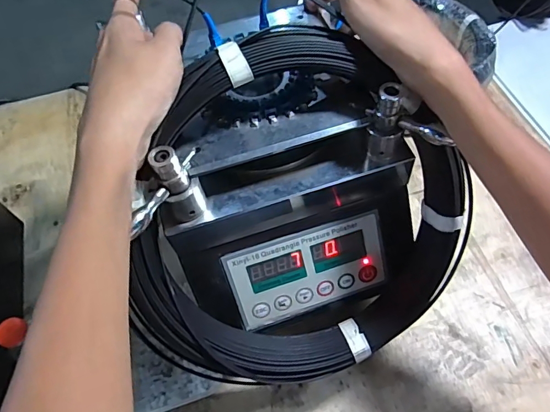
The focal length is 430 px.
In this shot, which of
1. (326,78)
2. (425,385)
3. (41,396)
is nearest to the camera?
(41,396)

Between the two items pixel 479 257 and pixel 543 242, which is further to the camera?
pixel 479 257

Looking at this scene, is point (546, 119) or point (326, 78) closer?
point (326, 78)

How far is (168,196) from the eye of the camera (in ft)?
1.06

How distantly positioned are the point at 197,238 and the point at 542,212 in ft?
0.92

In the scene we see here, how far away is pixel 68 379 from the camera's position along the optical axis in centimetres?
23.3

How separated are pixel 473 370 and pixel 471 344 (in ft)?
0.10

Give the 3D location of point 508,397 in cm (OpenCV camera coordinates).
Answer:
(26.0, 21.4, 46.5)

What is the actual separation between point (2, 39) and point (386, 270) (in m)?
2.42

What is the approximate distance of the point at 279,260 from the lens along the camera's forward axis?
0.41m

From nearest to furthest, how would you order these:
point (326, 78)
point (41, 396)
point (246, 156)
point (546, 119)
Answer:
1. point (41, 396)
2. point (246, 156)
3. point (326, 78)
4. point (546, 119)

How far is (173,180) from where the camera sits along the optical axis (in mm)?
321

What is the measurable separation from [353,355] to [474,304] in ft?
0.72

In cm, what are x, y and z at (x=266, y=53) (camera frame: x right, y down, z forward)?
(-0.6, -11.2, 31.8)

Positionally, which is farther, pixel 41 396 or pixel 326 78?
pixel 326 78

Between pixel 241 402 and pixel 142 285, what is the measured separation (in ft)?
0.76

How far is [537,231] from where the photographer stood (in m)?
0.29

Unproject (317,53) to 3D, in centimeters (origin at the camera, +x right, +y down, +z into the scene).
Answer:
(3.2, -11.4, 32.1)

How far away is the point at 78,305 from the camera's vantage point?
24.3 centimetres

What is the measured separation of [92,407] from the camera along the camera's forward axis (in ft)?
0.77

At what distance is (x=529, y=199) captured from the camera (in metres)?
0.28

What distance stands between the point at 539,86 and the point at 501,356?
51.5cm

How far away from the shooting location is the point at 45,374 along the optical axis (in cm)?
23.1
